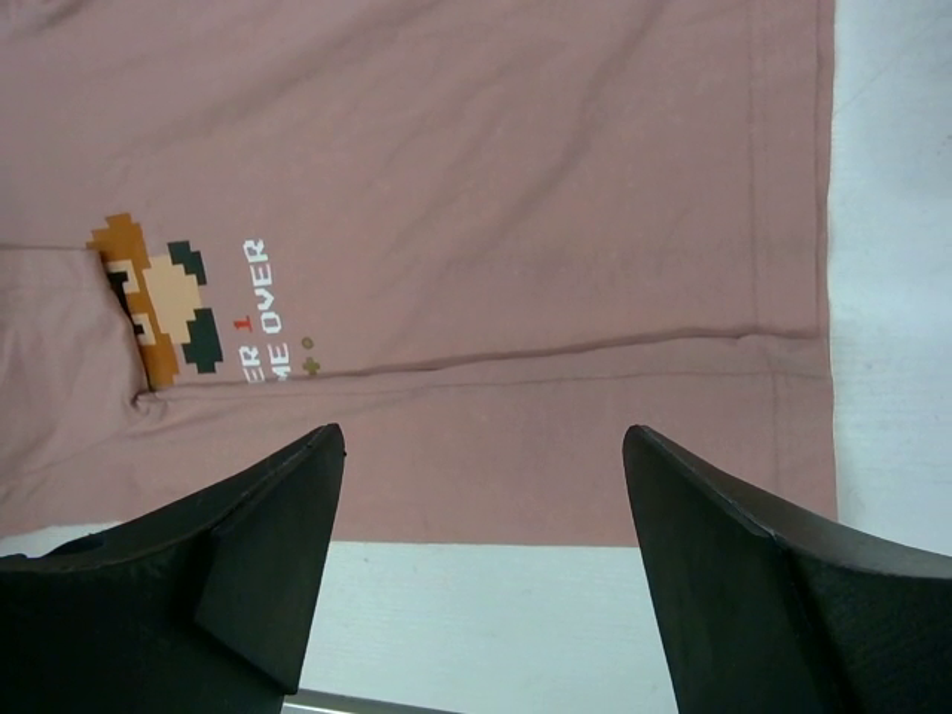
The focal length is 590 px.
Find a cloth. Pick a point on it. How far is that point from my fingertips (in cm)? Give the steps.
Where the fingertips would meet: pixel (482, 436), depth ≈ 14.9 cm
Cloth: pixel (491, 234), depth ≈ 30.1 cm
Forward = object depth - fingertip depth = 30.1 - 14.9 = 15.2 cm
Right of the fingertips ≈ 0.3 cm
Down from the fingertips ≈ -8.6 cm
Distance = sqrt(forward^2 + right^2 + down^2) = sqrt(15.2^2 + 0.3^2 + (-8.6)^2) = 17.5 cm
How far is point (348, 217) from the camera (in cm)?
31.8
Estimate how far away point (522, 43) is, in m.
0.276
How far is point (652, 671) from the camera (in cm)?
33.9
